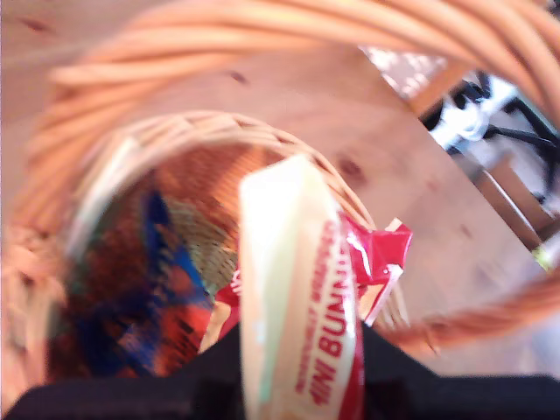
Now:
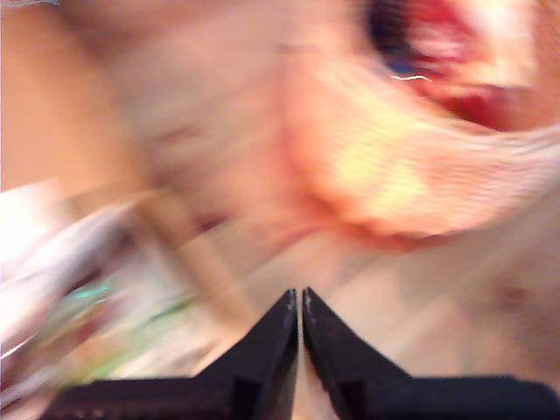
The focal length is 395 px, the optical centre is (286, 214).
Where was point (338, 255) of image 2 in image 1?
out of view
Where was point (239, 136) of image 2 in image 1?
out of view
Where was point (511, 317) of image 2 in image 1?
out of view
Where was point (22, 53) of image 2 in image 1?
out of view
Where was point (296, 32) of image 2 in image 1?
[26, 195]
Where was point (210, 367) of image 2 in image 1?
on the gripper
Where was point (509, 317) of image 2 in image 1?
out of view
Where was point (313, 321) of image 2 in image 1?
on the gripper
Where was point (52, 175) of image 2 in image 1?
out of view
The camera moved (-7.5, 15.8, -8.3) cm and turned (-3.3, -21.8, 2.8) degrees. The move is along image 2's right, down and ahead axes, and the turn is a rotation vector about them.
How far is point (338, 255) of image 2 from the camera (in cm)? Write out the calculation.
Same point in image 1: out of view, so can't triangulate
Depth ≈ 30.6 cm
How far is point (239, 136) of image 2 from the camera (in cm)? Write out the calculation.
Same point in image 1: out of view, so can't triangulate
Depth ≈ 34.4 cm
